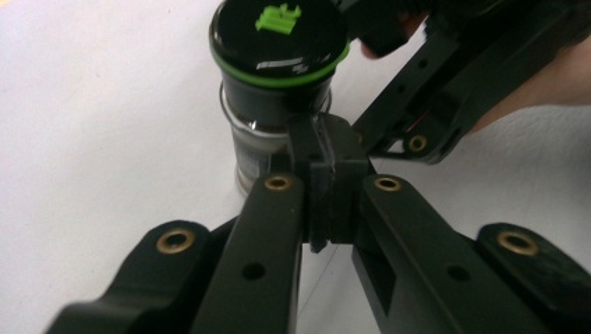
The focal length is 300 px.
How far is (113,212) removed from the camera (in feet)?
0.546

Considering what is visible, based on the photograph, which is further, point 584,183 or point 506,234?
point 584,183

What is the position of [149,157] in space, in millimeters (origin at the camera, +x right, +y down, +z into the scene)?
(-88, -6, 182)

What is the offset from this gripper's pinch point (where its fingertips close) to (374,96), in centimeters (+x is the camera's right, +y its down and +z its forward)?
(5.1, -4.6, 10.8)

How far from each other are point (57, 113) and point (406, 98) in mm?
208

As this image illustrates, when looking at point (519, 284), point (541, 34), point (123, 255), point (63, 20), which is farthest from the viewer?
point (63, 20)

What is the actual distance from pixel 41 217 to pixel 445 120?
0.658ft

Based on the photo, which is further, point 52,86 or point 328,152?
point 52,86

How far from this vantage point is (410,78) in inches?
3.99

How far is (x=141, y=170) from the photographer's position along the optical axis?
0.178m

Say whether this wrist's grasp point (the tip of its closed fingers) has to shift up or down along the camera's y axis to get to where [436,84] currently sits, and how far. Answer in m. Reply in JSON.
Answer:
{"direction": "up", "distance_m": 0.023}

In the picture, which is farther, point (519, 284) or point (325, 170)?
point (325, 170)

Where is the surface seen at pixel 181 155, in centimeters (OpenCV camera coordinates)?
(-7.0, -0.7, 18.5)

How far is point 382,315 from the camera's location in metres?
0.073

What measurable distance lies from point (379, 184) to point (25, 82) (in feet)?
0.789

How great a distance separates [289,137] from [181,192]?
107 millimetres

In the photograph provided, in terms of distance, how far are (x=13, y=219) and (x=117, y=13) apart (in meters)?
0.164

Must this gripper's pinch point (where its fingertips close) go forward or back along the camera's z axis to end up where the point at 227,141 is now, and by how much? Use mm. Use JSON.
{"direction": "forward", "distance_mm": 84}

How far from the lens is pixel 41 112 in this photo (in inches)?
7.47

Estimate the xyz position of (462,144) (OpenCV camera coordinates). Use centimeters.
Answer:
(11.3, -1.6, 20.5)

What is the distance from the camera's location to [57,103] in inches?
7.61

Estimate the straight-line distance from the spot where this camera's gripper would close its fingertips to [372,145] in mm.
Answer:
24

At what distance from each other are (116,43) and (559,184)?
0.322 metres

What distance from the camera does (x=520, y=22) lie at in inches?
3.32

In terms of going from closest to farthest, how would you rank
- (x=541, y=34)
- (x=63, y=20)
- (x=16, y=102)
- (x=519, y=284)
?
1. (x=519, y=284)
2. (x=541, y=34)
3. (x=16, y=102)
4. (x=63, y=20)

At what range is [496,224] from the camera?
0.066 metres

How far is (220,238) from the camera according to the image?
0.071 m
